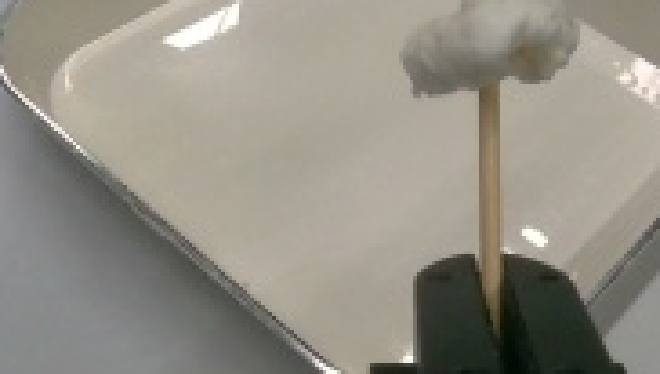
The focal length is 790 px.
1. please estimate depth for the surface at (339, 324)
166 mm
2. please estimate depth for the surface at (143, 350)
162 mm
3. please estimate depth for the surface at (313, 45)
221 mm
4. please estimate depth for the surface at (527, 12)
89 mm
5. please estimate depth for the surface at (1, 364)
158 mm
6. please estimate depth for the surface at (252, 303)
148 mm
